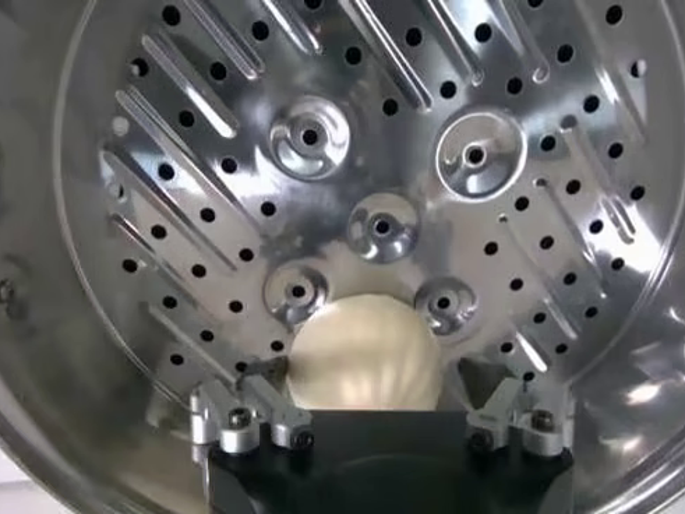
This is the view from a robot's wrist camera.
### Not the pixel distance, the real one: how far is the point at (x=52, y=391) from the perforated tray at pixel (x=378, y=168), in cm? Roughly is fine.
16 cm.

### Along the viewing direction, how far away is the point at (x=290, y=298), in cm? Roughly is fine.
23 cm.

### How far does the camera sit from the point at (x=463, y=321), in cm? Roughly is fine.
23 cm.

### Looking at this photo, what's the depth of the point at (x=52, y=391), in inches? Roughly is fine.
7 in.

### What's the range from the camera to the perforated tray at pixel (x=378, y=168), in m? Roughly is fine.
0.20 m.

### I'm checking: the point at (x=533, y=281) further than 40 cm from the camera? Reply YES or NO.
NO.

